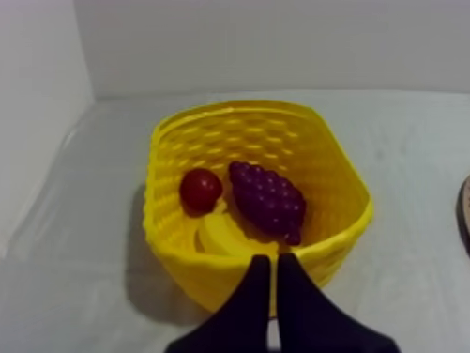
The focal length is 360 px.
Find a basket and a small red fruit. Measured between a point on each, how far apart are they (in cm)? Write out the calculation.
Basket: pixel (273, 133), depth ≈ 44.6 cm
Small red fruit: pixel (201, 185), depth ≈ 41.9 cm
Difference in the image plane ≈ 10.5 cm
Depth difference = 44.6 - 41.9 = 2.7 cm
Straight-line distance = √(difference in the image plane² + depth difference²) = √(10.5² + 2.7²) = 10.8 cm
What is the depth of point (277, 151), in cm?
45.3
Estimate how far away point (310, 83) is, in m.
0.69
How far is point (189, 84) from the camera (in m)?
0.69
